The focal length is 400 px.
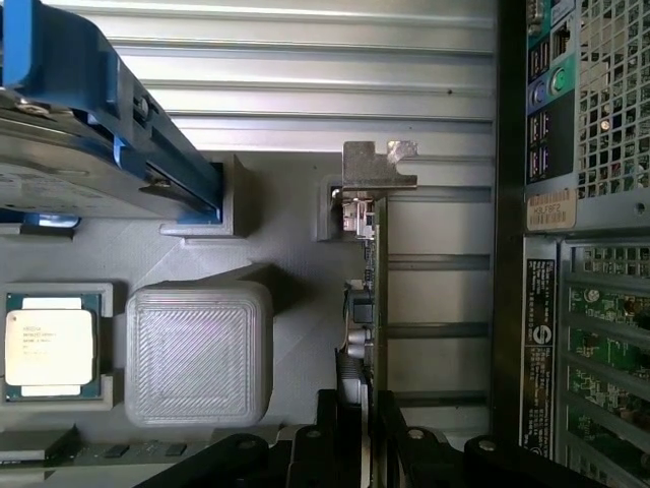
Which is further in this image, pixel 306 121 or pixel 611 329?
pixel 306 121

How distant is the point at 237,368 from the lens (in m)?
0.08

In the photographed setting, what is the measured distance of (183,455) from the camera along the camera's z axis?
196 millimetres

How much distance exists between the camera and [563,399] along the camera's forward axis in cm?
21.3

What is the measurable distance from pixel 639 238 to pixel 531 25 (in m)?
0.12

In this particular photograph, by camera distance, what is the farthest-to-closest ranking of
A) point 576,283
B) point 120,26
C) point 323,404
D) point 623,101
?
1. point 120,26
2. point 576,283
3. point 623,101
4. point 323,404

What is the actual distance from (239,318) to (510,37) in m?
0.22

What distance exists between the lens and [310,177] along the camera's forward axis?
223 mm

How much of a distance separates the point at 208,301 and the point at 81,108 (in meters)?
0.04

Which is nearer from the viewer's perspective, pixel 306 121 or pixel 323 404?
pixel 323 404

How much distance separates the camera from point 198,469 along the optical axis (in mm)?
84

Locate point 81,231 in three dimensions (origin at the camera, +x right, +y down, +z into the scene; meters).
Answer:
(-0.130, -0.009, 0.212)

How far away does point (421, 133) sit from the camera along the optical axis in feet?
0.76

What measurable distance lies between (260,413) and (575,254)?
193mm

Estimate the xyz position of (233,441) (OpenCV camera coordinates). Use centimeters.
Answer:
(-2.2, 4.7, 9.6)

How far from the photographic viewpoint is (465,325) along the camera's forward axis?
232 millimetres

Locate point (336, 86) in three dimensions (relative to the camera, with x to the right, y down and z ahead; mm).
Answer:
(7, -93, 230)

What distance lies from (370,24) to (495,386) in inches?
8.52

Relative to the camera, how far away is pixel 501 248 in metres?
0.22

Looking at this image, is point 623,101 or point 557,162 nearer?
point 623,101

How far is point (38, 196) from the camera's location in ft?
0.48

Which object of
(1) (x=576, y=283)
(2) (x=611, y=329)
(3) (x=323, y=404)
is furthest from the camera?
(1) (x=576, y=283)

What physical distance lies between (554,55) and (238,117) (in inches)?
6.51
